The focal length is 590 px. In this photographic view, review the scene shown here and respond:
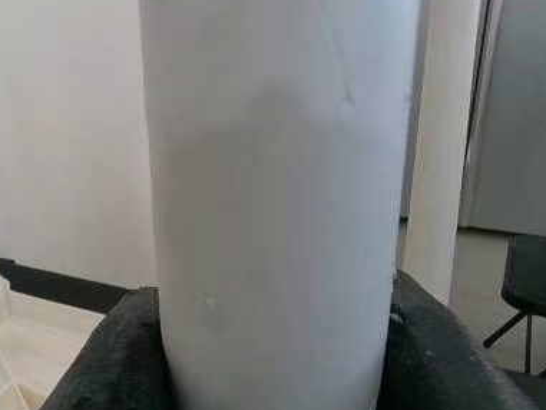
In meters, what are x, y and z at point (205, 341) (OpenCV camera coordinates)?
(-0.008, 0.016, 0.066)

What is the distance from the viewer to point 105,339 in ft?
0.23

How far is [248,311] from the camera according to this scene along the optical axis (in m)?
0.06

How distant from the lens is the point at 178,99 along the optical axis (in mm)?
61

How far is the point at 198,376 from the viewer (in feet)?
0.22

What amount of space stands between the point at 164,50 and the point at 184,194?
1.5 cm

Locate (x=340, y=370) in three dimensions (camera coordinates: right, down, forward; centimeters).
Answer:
(0.7, 1.9, 6.6)

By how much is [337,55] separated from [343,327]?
0.093ft

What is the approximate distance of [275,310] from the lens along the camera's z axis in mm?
62

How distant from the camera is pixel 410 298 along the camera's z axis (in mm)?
76

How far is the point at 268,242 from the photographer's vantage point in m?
0.06

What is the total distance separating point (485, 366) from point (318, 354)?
0.060ft

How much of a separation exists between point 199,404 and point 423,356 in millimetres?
27

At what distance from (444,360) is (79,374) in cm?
4.1

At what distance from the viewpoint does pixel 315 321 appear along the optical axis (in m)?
0.06

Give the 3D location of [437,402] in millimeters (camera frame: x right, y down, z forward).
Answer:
(17, 20, 61)

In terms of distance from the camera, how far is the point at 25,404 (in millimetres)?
478

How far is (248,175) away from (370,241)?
0.01 metres

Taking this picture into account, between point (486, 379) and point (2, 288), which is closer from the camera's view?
point (486, 379)

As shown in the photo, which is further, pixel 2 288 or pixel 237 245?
pixel 2 288
